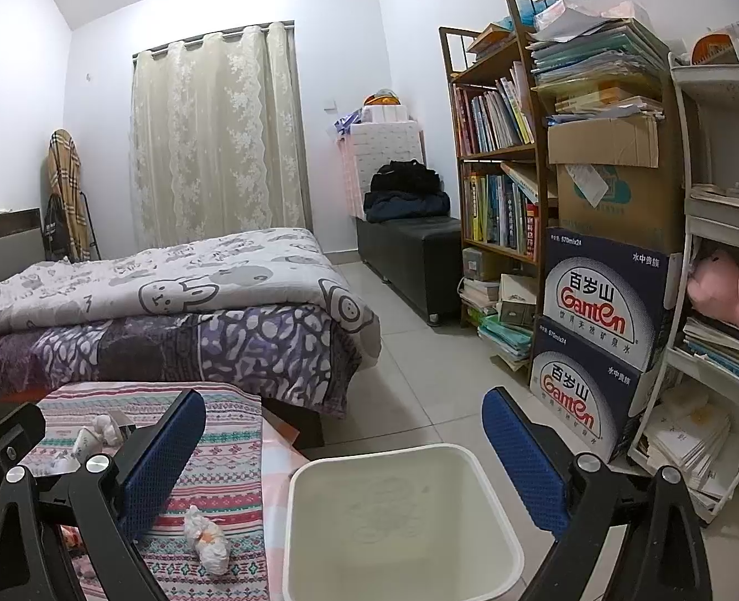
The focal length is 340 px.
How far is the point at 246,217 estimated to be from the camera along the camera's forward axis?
8.316ft

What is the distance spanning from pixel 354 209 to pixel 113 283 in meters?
1.867

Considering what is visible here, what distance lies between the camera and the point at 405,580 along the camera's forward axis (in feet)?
1.287

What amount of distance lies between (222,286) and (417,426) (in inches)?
23.23

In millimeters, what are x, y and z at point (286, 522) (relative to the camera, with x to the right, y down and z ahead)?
(-85, 237, 302)

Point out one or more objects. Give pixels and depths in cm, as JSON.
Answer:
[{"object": "white bin", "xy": [457, 556], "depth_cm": 38.7}]

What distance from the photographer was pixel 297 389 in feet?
1.997

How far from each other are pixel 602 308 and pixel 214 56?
10.010 feet

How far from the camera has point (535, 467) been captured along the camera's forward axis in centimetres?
7.6

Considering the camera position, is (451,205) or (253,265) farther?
(451,205)

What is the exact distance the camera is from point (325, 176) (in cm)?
255.3

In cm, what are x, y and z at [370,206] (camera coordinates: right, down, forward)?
(0.9, -55.1, 196.8)

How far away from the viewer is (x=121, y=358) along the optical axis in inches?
23.36

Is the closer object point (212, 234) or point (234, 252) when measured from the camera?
point (234, 252)

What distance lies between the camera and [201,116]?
220.7 centimetres

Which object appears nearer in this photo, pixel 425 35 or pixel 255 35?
pixel 425 35

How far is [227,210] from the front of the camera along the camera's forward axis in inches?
97.78

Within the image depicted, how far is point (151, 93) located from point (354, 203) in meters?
2.002
